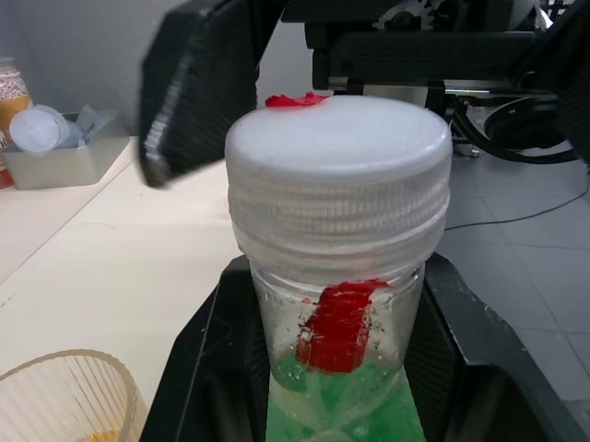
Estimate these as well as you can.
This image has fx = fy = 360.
* **lens-to-spot at pixel [395, 338] distance (millimeters):** 65
* **the spot at pixel [298, 428] distance from the spot at pixel [346, 268] (millimeters):** 47
* **spatial distance the spot at pixel [370, 419] to the spot at pixel [395, 338] (millimeters):** 23
* **camera depth of the spot at pixel [415, 407] (millimeters):** 74
* **Distance (the spot at pixel [392, 307], the spot at pixel [457, 66]) (millimeters):** 73
* **the spot at pixel [346, 268] z-depth (millimeters):** 53
